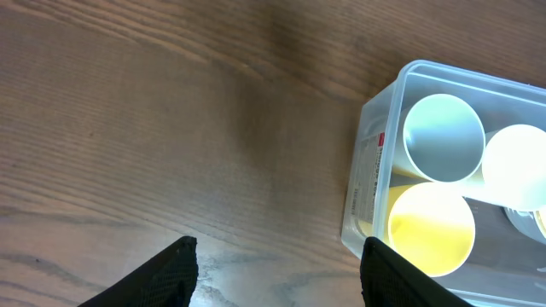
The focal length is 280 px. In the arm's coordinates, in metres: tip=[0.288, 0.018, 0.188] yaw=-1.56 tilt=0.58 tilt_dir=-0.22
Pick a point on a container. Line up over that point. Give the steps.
Container: at (499, 280)
Spot straight below the gripper: (244, 206)
Error right in the picture ≈ 0.300 m
Error up in the picture ≈ -0.085 m
Picture right, in the arm's axes = (cos(yaw), sin(yaw)) = (cos(-1.56), sin(-1.56)) = (0.011, -1.000)
Picture up, in the arm's axes = (-sin(yaw), cos(yaw)) = (1.000, 0.011)
Move = error right × picture right + error up × picture up = 0.300 × (0.011, -1.000) + (-0.085) × (1.000, 0.011) = (-0.082, -0.301) m
Target = tip + move = (0.288, 0.018) + (-0.082, -0.301) = (0.206, -0.283) m
Length of the move = √((-0.082)² + (-0.301)²) = 0.312 m
Lined up already (within 0.02 m)? 0.312 ≥ 0.02, so no
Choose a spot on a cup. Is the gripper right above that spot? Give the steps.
Cup: at (440, 136)
Spot straight below the gripper: (244, 206)
Error right in the picture ≈ 0.178 m
Error up in the picture ≈ 0.070 m
Picture right, in the arm's axes = (cos(yaw), sin(yaw)) = (cos(-1.56), sin(-1.56)) = (0.011, -1.000)
Picture up, in the arm's axes = (-sin(yaw), cos(yaw)) = (1.000, 0.011)
Move = error right × picture right + error up × picture up = 0.178 × (0.011, -1.000) + 0.070 × (1.000, 0.011) = (0.072, -0.177) m
Target = tip + move = (0.288, 0.018) + (0.072, -0.177) = (0.360, -0.159) m
Length of the move = √(0.072² + (-0.177)²) = 0.191 m
Lined up (within 0.02 m)? 0.191 ≥ 0.02, so no
